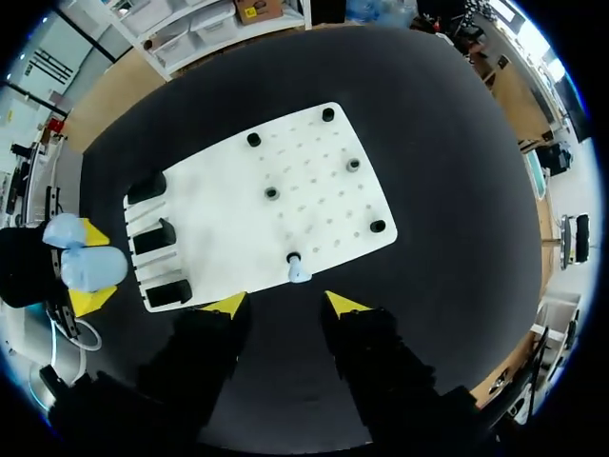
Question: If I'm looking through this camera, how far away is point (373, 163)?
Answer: 18.6 centimetres

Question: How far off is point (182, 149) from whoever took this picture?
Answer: 20.8 centimetres

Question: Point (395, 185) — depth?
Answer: 18.3 centimetres

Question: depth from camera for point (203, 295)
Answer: 18.2 centimetres

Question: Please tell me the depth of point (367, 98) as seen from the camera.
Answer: 19.4 centimetres

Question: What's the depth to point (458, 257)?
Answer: 16.9 centimetres

